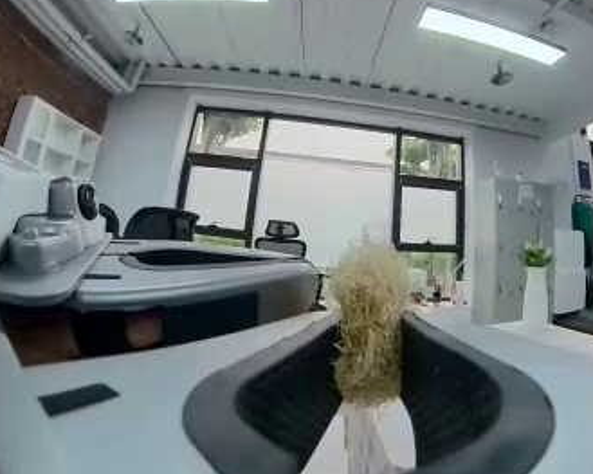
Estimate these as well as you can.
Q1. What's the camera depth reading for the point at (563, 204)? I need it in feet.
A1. Roughly 7.5 feet.

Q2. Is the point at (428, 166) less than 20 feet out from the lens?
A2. Yes.

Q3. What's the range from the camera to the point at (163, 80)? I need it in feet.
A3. Roughly 9.3 feet.

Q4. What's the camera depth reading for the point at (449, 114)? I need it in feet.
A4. Roughly 8.5 feet.

